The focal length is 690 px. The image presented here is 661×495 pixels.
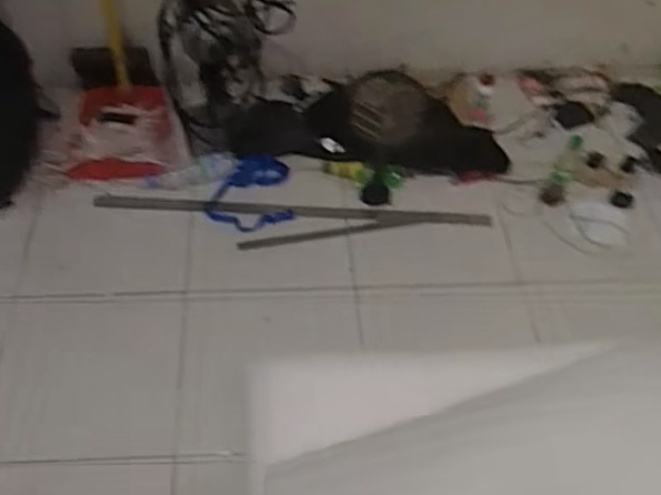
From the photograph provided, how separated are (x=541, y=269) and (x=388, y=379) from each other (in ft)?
1.75

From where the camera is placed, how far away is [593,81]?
2.23 meters

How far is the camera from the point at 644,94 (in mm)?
2160

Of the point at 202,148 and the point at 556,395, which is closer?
the point at 556,395

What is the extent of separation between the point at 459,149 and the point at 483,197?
0.664 ft

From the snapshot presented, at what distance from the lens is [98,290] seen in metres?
1.59

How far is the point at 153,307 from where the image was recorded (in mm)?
1583

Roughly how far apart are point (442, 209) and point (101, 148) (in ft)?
3.04

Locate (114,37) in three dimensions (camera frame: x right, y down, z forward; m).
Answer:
(-0.565, -0.551, 1.787)

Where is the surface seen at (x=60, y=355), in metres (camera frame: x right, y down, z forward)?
(-0.595, 0.239, 1.498)

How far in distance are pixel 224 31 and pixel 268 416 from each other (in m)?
0.84

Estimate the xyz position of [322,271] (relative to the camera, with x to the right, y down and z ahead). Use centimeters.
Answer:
(-1.9, 5.7, 165.4)

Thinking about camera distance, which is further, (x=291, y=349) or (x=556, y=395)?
(x=291, y=349)

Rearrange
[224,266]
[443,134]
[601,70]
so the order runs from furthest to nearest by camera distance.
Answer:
[601,70]
[443,134]
[224,266]

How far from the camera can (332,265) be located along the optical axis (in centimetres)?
166.9

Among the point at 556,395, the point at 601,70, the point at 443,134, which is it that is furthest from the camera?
the point at 601,70

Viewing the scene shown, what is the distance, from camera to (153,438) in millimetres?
1393

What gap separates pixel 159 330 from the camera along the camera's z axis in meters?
1.55

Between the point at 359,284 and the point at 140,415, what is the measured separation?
571 mm

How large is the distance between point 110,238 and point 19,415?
47.1 cm

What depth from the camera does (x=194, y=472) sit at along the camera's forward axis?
1.36m

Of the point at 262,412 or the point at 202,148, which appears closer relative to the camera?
the point at 262,412

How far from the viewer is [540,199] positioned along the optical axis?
1838 millimetres
